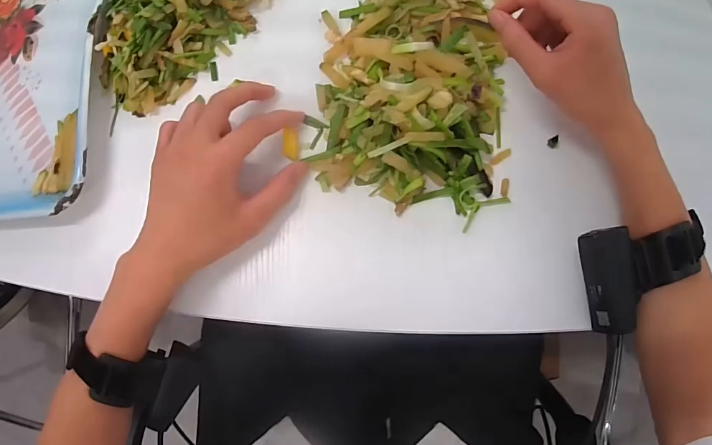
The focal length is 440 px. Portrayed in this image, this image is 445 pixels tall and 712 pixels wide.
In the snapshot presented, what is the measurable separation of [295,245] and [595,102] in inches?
8.89

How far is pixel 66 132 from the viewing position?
1.068 feet

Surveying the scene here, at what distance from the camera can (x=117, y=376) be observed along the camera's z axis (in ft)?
0.829

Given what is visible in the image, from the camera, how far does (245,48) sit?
33.5 centimetres

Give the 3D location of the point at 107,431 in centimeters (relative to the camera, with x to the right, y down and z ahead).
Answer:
(-16.9, 15.0, 24.7)

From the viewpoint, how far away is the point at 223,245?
10.83 inches

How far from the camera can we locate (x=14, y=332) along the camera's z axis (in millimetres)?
1077

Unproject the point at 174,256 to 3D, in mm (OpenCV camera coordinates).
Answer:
(-114, 23, 262)

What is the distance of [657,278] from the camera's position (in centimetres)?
24.1

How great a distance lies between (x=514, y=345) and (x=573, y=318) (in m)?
0.198

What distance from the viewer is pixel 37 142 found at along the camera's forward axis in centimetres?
32.9

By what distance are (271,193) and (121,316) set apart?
0.131 metres

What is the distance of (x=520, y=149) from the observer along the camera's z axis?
0.306 metres

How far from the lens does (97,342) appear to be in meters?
0.248

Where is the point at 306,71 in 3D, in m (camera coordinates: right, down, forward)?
(-0.037, -0.115, 0.322)

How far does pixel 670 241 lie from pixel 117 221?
406 mm
